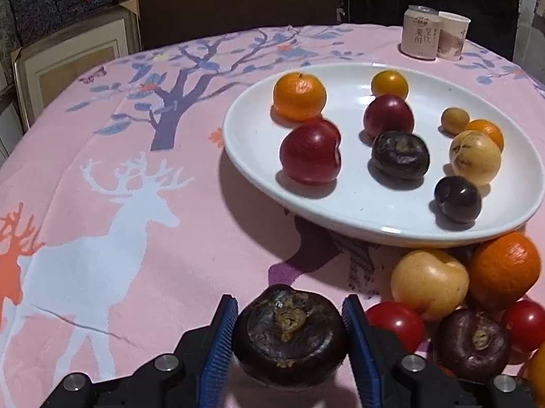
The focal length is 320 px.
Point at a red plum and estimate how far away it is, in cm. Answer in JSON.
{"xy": [310, 156], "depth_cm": 18.2}
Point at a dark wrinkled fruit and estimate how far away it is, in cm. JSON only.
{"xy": [399, 157], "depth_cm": 19.6}
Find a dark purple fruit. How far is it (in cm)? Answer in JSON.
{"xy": [291, 340], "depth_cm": 9.9}
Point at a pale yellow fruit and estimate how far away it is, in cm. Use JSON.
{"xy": [475, 157], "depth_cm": 18.1}
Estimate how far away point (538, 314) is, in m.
0.120
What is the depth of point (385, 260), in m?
0.177
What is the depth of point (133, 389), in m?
0.064
